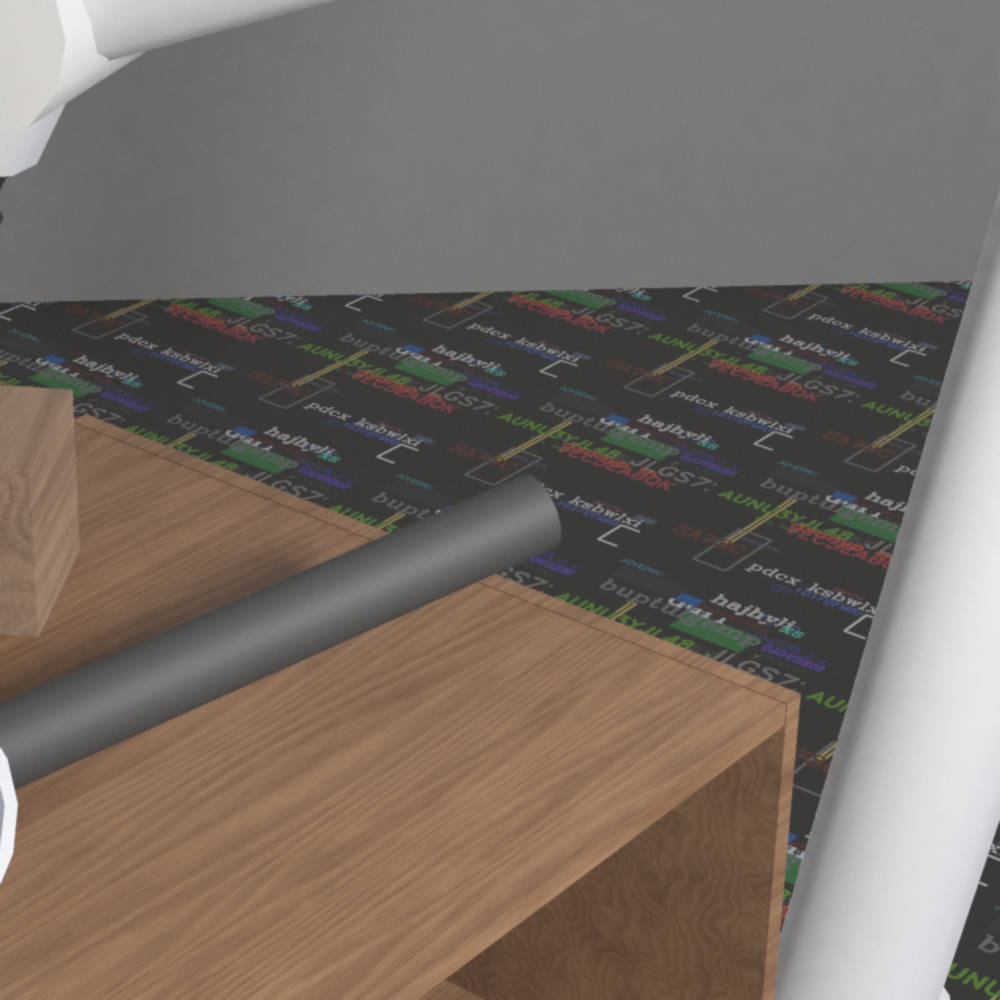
Operator: Is the spot at pixel x=648, y=667 set back farther from the camera than the spot at pixel x=353, y=219? (yes/no)
Robot: No
Operator: Looking at this photo, what's the depth of the spot at pixel x=358, y=836? Measure in millimetres.
Robot: 757 mm
Operator: In this picture, how far from the camera is the spot at pixel x=273, y=886? Measure in millimetres.
Robot: 735 mm
Operator: Determine the distance from the spot at pixel x=273, y=886 to the spot at pixel x=337, y=973. Measure in millimetres.
Robot: 41 mm
